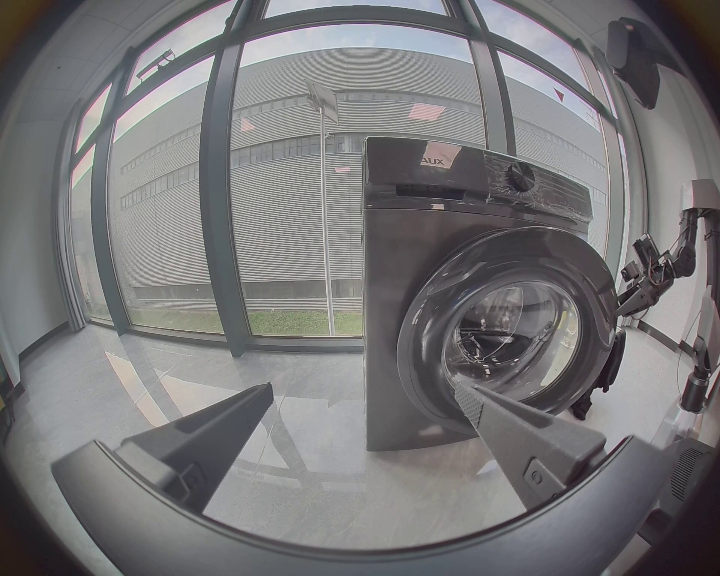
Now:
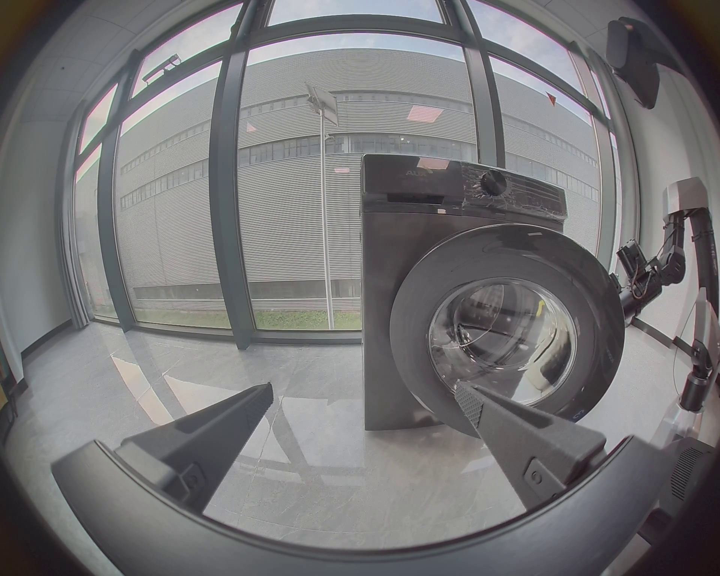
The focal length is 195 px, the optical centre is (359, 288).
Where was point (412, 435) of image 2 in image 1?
[417, 455]
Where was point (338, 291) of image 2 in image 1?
[338, 291]
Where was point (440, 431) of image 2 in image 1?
[448, 451]
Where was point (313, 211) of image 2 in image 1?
[314, 209]
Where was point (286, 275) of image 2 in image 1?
[283, 279]
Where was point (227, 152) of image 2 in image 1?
[219, 148]
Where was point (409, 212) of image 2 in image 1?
[422, 208]
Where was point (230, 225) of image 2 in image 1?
[223, 226]
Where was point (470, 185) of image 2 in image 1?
[495, 178]
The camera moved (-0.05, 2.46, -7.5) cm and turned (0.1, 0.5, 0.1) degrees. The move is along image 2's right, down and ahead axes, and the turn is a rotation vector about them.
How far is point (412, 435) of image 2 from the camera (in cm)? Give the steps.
Match in image 1: (417, 455)
Lens distortion: too large to triangulate
Depth by eye ≈ 57.4 cm
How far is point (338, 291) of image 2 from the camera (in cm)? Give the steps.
Match in image 1: (338, 291)
Lens distortion: small
Corrected for the turn = (338, 291) rotated by (-0.1, -0.5, -0.1) degrees = (336, 291)
Parallax in x = 336 − 338 = -2 px, too small to triangulate
Depth by eye ≈ 111.7 cm
